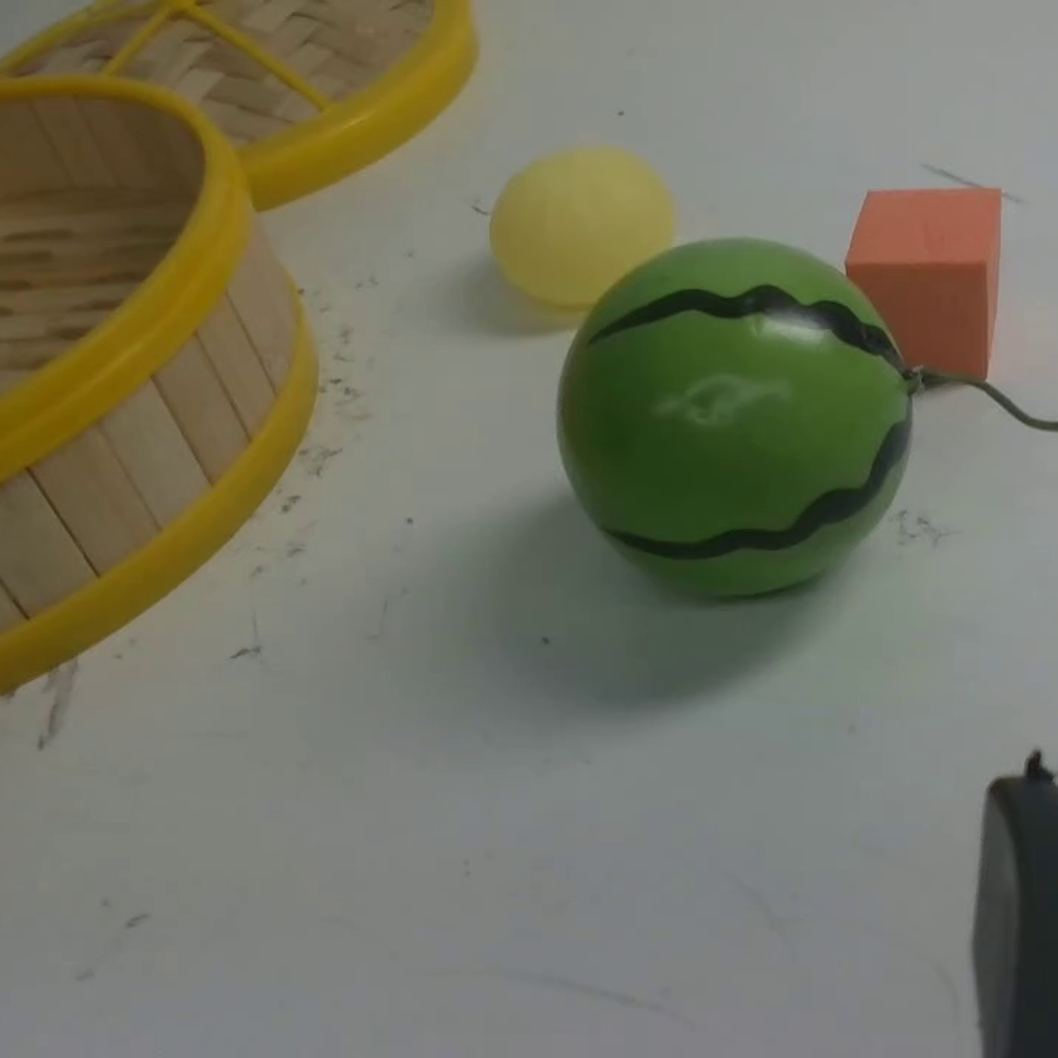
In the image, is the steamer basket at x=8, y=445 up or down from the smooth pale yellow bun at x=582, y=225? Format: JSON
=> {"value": "down"}
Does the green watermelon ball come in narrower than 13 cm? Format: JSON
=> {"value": true}
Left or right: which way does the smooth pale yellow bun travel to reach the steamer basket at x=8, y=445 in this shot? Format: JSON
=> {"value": "left"}
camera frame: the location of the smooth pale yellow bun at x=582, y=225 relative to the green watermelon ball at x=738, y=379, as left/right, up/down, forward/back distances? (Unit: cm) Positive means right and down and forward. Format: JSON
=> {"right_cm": -3.6, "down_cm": -6.0, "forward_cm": 12.4}
